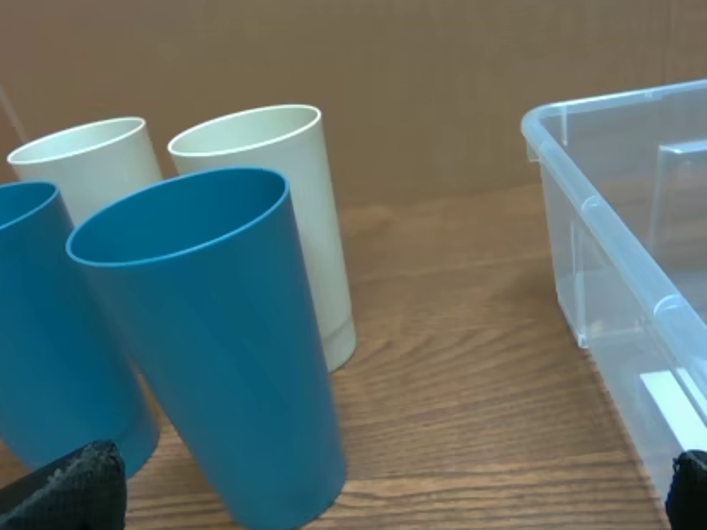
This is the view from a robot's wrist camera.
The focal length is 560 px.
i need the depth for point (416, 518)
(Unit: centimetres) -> 27.2 cm
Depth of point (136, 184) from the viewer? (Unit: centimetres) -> 39.1 cm
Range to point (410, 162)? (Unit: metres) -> 0.603 m
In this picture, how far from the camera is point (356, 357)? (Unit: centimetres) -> 39.4 cm
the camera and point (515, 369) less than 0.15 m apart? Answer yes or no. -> no
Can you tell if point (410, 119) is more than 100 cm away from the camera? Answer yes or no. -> no
